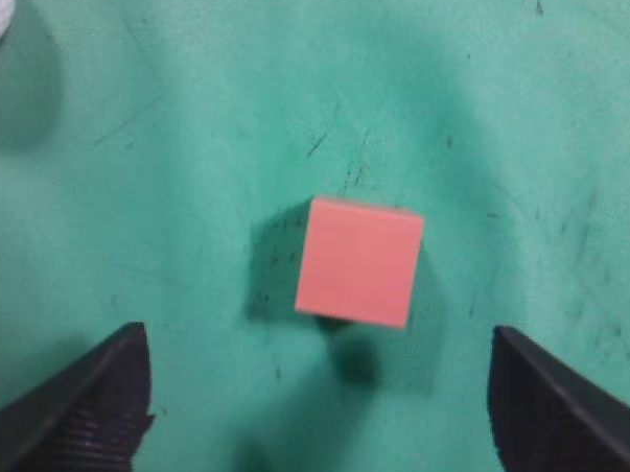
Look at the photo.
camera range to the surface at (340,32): 16 cm.
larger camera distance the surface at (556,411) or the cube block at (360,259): The cube block at (360,259).
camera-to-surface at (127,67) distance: 17 cm.
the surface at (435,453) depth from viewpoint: 18 cm.
